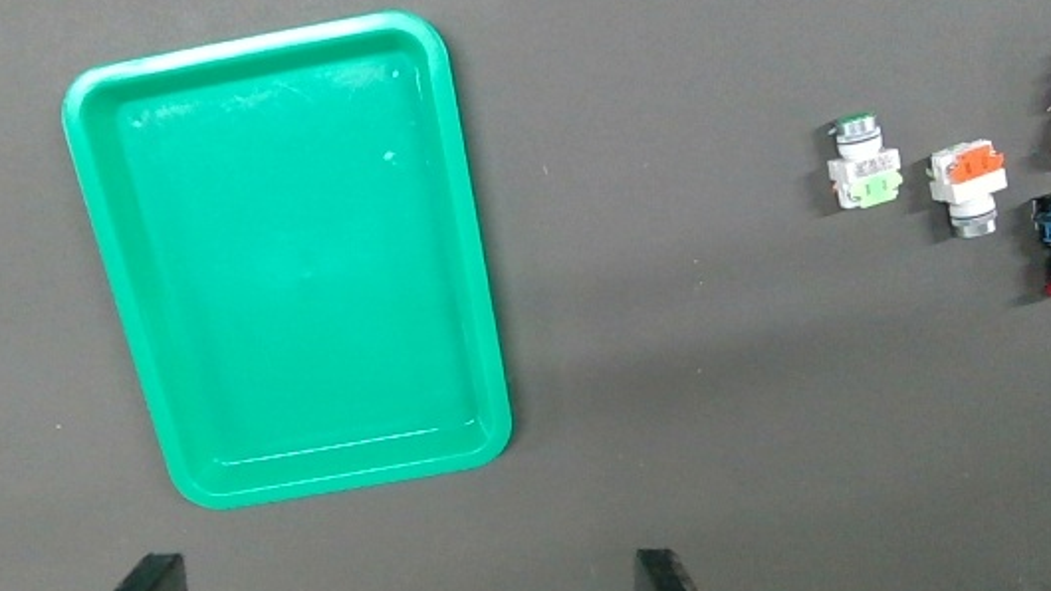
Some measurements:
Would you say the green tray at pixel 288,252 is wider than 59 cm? No
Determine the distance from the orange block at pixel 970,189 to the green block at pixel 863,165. Roughly 7.8 cm
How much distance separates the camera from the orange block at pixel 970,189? Roughly 52.9 cm
